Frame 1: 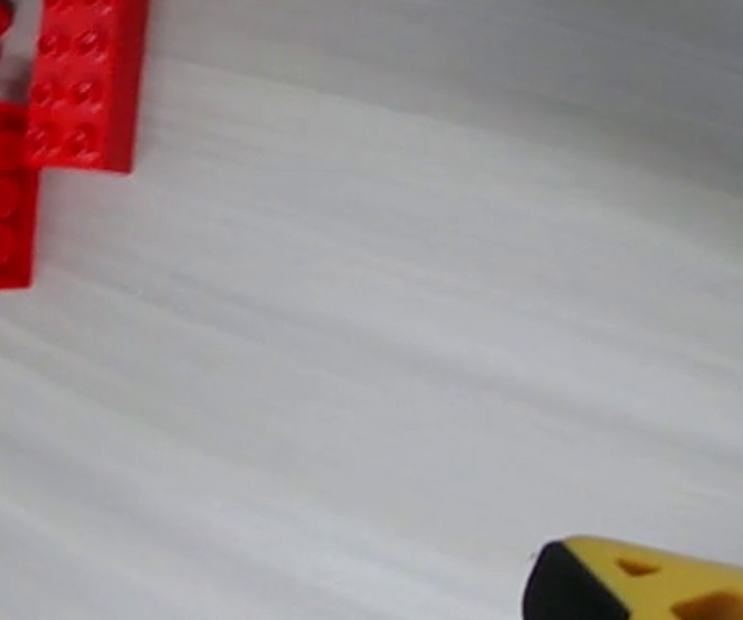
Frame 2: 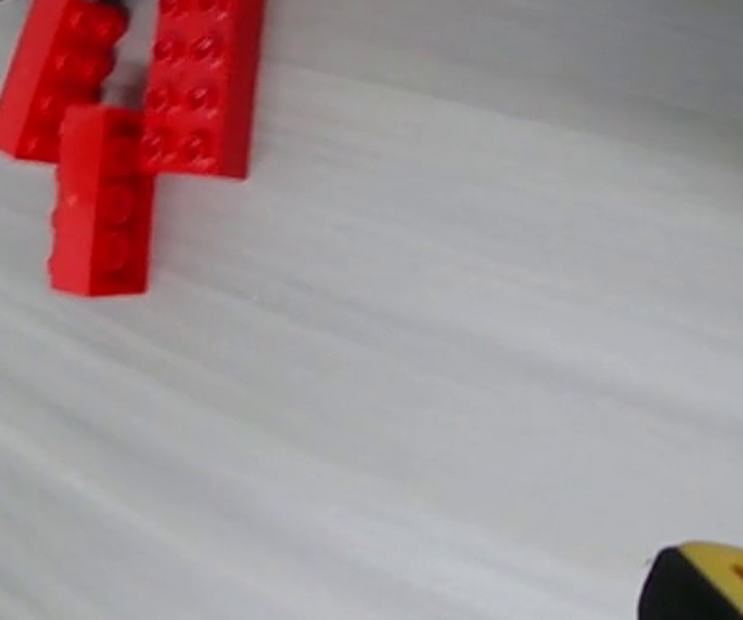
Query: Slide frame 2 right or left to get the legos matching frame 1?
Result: Left.
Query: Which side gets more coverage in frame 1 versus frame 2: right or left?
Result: Right.
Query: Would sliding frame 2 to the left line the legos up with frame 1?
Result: Yes.
